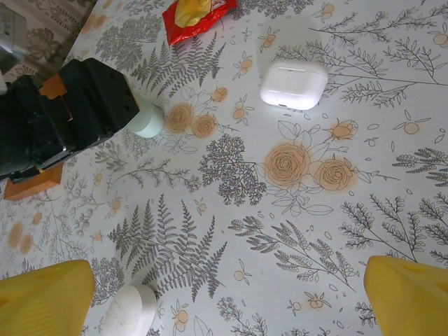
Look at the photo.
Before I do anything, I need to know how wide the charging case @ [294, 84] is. Around 5.6 centimeters across.
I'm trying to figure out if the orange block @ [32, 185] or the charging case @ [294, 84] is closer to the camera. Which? The charging case sits closer.
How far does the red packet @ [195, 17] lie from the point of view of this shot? About 34.3 centimeters from the camera.
